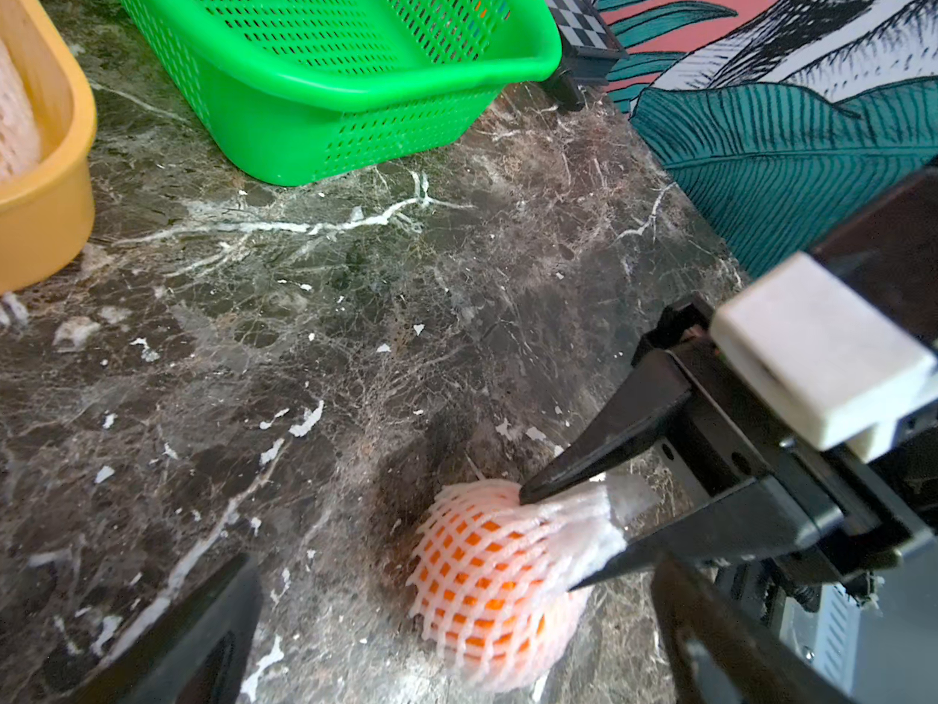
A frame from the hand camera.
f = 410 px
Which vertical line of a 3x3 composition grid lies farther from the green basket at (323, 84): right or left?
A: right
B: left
A
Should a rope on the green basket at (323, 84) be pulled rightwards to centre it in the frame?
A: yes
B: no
A
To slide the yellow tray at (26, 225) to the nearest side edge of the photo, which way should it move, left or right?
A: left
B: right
A
